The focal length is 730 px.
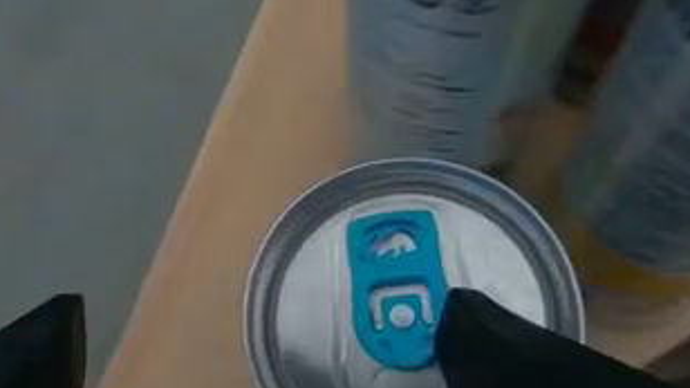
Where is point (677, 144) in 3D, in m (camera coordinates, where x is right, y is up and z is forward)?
(0.069, 0.010, 0.167)

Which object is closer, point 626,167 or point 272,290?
point 272,290

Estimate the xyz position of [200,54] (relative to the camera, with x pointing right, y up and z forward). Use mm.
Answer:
(-304, 291, 1502)

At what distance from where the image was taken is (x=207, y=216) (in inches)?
10.43

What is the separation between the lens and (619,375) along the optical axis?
84 mm

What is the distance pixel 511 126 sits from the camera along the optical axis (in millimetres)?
196

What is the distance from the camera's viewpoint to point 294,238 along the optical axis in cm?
11.8

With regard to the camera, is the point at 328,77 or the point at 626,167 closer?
the point at 626,167

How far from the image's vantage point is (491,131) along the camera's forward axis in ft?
0.63

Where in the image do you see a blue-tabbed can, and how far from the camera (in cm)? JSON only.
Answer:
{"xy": [415, 321], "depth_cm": 11.2}

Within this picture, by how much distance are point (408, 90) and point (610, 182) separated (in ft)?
0.19

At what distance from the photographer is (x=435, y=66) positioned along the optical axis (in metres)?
0.17

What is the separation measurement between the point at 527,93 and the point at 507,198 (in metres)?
0.07

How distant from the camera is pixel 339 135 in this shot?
0.28 meters

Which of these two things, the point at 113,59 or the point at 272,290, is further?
the point at 113,59

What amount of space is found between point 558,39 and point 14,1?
1.67m

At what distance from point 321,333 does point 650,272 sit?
0.13 metres

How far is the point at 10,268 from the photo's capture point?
50.53 inches
